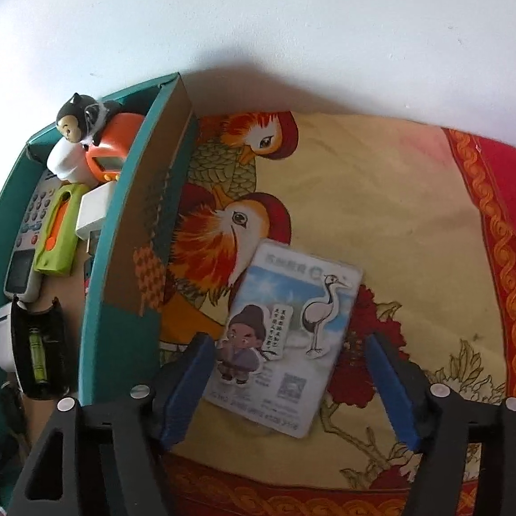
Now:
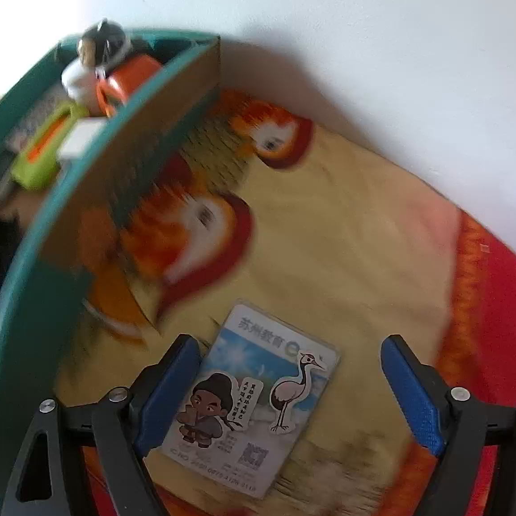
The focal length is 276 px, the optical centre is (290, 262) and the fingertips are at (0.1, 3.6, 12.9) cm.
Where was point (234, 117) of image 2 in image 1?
[222, 136]
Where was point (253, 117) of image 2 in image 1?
[238, 128]
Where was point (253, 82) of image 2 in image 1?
[224, 100]
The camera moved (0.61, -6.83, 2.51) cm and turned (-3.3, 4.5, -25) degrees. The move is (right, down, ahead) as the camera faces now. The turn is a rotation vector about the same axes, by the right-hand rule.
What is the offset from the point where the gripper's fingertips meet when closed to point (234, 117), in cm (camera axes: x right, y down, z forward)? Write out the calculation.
In image 1: (222, 136)
Lens distortion: too large to triangulate
Depth ≈ 16.0 cm
Right of the camera ≈ -3.7 cm
Down from the camera ≈ -9.5 cm
From the fingertips = (right, down, depth) − fingertips = (-3.7, -9.5, 16.0) − (0.1, 3.6, 12.9) = (-3.8, -13.1, 3.1) cm
Would closing now pinch that exact spot? no
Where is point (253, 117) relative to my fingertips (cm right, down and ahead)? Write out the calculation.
In image 1: (238, 128)
Lens distortion: too large to triangulate
Depth ≈ 16.0 cm
Right of the camera ≈ -2.4 cm
Down from the camera ≈ -9.4 cm
From the fingertips = (right, down, depth) − fingertips = (-2.4, -9.4, 16.0) − (0.1, 3.6, 12.9) = (-2.5, -13.0, 3.1) cm
Would closing now pinch that exact spot? no
